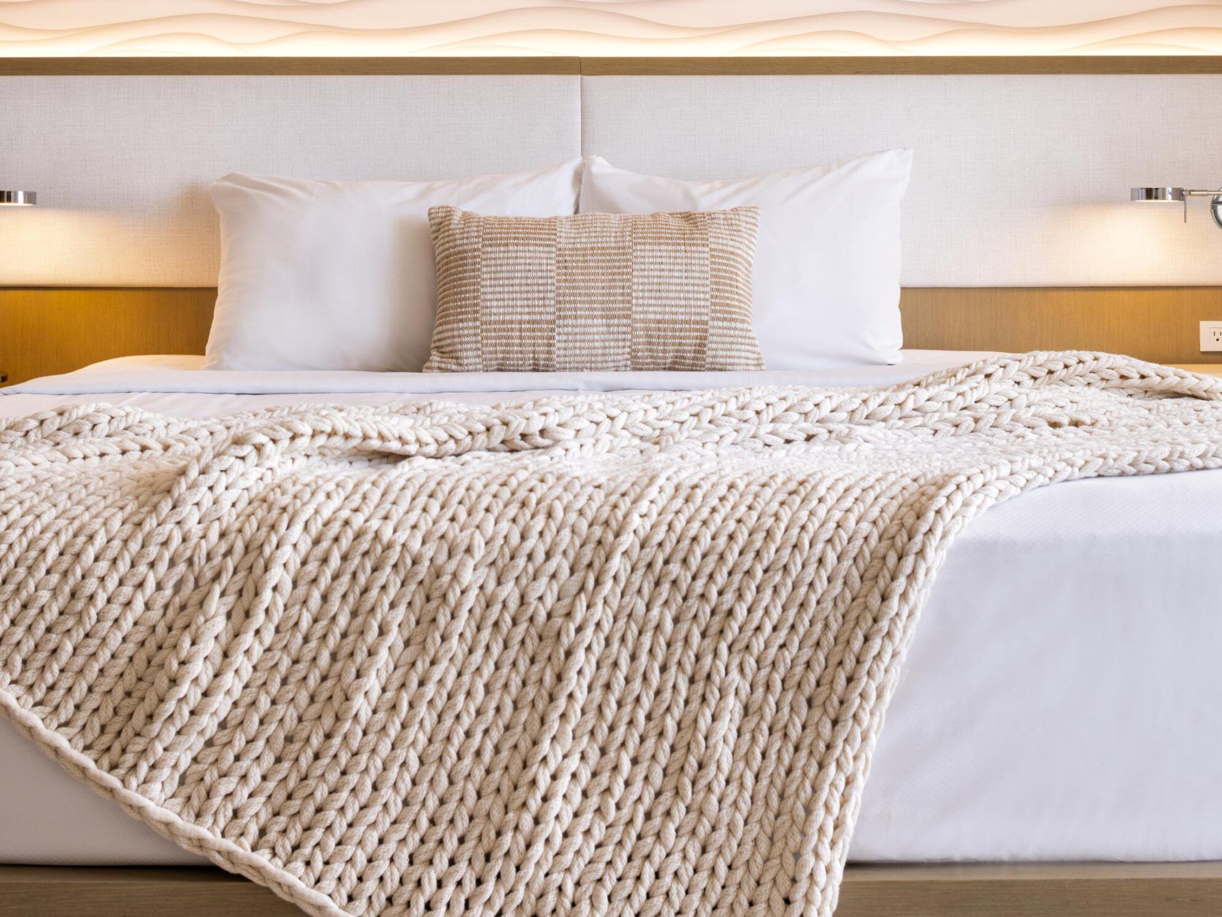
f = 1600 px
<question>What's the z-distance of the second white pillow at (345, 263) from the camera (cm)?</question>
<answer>245.7 cm.</answer>
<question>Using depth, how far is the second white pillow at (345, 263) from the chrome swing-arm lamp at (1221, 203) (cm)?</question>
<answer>151.0 cm.</answer>
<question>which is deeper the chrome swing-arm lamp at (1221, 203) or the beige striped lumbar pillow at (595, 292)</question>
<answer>The chrome swing-arm lamp.</answer>
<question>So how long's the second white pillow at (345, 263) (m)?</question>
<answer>0.595 m.</answer>
